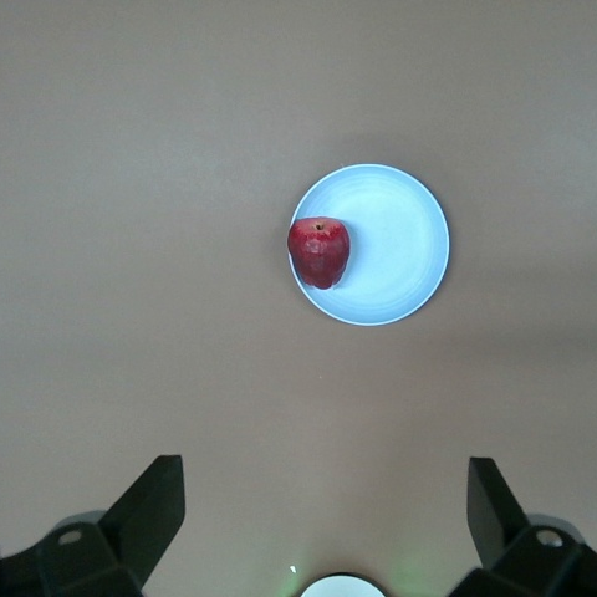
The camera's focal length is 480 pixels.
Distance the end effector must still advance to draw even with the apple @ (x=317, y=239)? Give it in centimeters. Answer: 40.2
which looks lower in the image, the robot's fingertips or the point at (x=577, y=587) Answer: the point at (x=577, y=587)
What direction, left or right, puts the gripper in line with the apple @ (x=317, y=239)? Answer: left
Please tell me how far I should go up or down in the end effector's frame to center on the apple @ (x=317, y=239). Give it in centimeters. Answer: up by 10.2
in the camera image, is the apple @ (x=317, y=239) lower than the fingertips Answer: no
